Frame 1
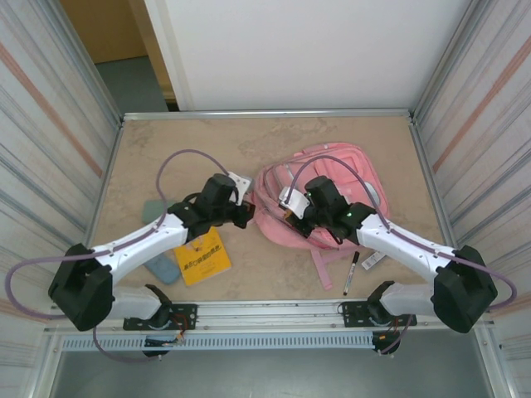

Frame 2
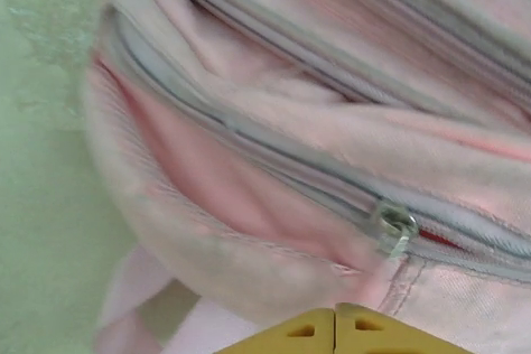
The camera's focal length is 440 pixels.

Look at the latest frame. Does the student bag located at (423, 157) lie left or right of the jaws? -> Right
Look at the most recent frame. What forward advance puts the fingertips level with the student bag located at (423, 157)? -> 3.4 cm
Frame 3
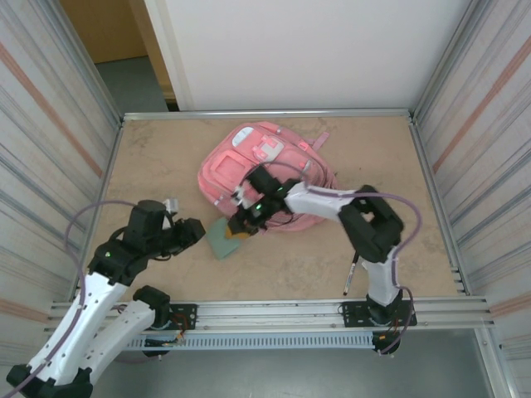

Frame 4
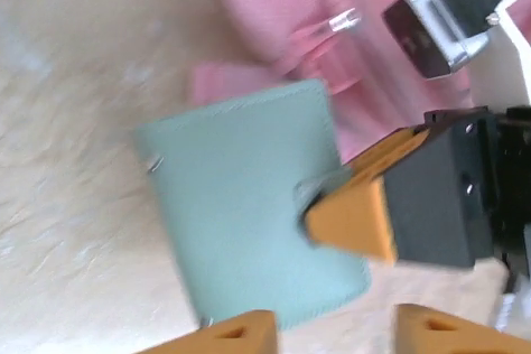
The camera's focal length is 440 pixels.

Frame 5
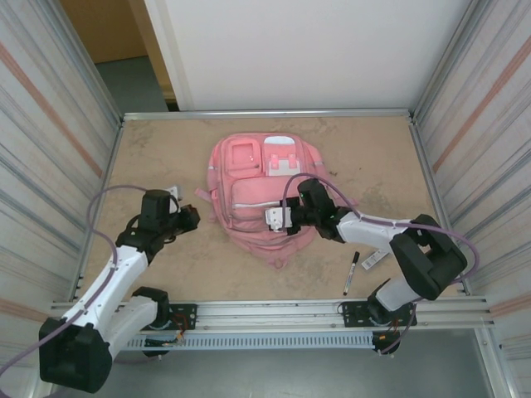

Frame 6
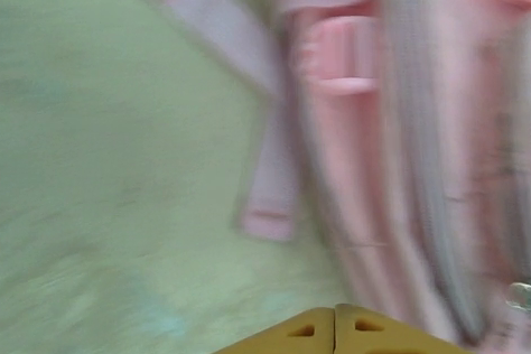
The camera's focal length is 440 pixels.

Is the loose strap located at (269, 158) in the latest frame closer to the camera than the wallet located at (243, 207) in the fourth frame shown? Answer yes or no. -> No
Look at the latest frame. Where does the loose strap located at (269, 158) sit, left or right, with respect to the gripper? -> Left
